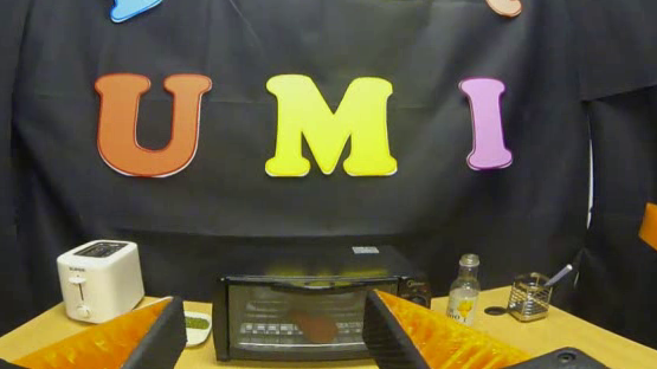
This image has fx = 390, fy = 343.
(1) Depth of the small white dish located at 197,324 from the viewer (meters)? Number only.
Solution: 0.677
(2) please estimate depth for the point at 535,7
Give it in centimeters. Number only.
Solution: 98.3
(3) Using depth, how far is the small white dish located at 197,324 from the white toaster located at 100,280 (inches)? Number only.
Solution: 8.5
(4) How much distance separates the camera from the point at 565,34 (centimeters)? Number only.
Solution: 99.2
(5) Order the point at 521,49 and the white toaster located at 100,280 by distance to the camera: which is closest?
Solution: white toaster located at 100,280
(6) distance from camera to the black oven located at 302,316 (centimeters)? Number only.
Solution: 55.6
